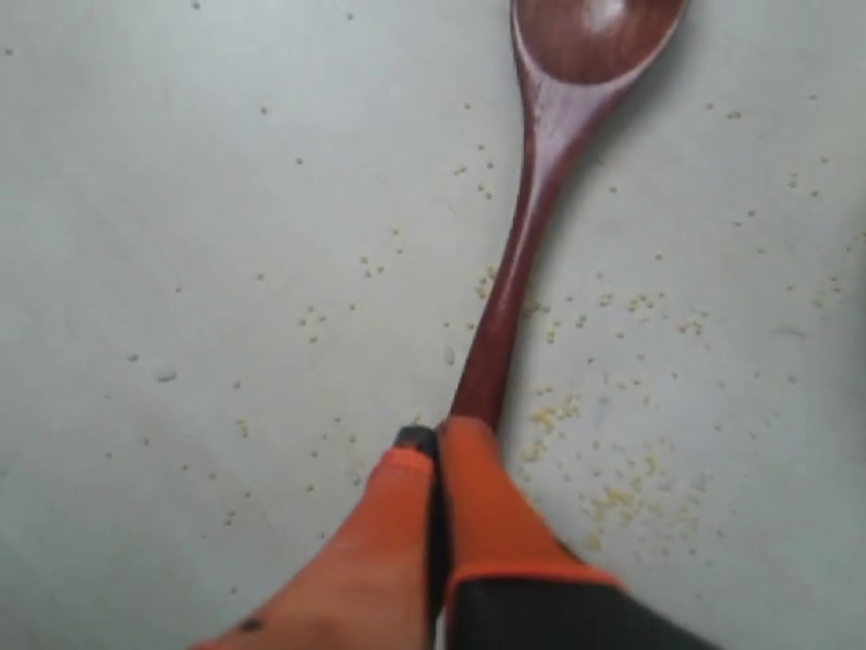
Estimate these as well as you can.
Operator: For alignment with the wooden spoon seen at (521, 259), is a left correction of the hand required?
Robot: No.
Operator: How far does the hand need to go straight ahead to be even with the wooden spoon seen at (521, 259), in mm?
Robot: 53 millimetres.
